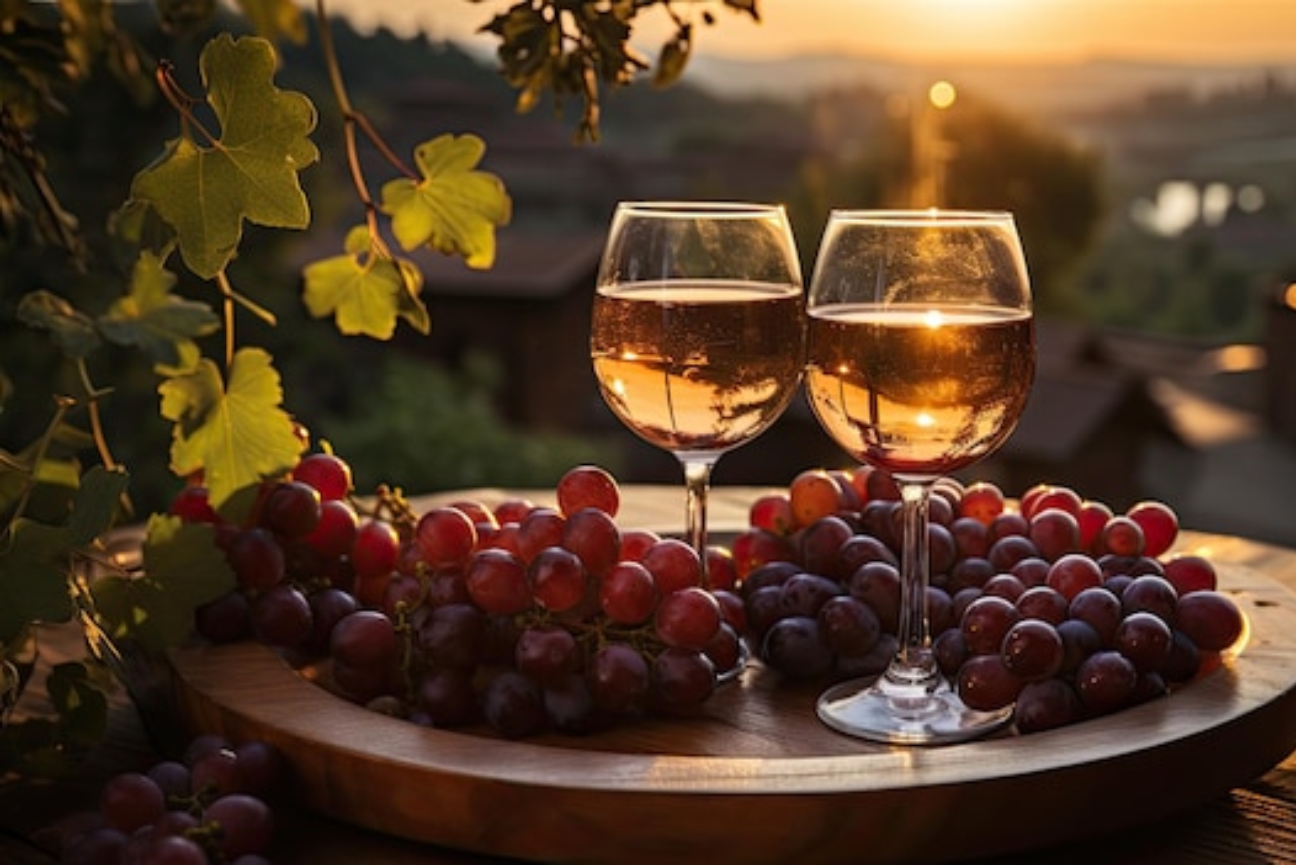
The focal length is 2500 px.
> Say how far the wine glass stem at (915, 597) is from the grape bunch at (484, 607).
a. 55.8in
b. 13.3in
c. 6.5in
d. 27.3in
c
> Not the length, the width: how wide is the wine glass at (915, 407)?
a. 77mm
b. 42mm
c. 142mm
a
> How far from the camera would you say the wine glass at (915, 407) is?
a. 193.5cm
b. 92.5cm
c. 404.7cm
b
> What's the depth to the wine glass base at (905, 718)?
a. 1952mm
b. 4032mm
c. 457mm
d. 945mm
d
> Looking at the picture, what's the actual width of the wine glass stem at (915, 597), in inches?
0.4in
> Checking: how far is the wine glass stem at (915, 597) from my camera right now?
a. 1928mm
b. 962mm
b
